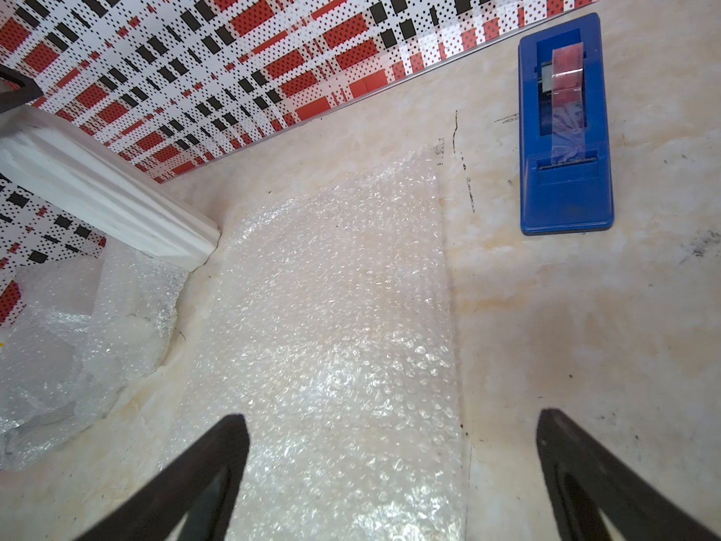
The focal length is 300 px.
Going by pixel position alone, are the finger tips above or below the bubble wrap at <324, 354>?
below

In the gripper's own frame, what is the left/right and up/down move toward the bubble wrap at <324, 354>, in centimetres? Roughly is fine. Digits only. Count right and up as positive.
-6, -10

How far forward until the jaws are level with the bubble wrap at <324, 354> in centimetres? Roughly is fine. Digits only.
15

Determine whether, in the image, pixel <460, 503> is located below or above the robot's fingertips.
below

